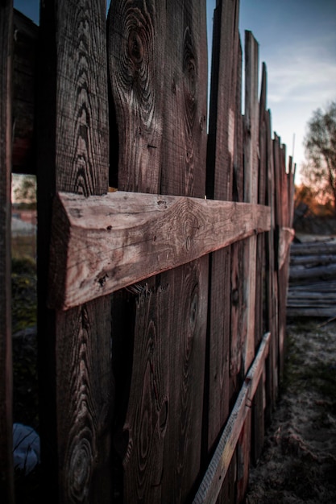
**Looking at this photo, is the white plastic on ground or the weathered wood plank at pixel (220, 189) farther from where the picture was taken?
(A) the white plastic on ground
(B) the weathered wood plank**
(A) the white plastic on ground

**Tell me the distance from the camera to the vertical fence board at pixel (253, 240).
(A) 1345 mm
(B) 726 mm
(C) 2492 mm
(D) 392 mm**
(A) 1345 mm

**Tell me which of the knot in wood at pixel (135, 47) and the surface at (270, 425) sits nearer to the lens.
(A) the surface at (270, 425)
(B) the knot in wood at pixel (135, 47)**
(B) the knot in wood at pixel (135, 47)

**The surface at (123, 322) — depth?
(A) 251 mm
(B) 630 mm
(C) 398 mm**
(B) 630 mm

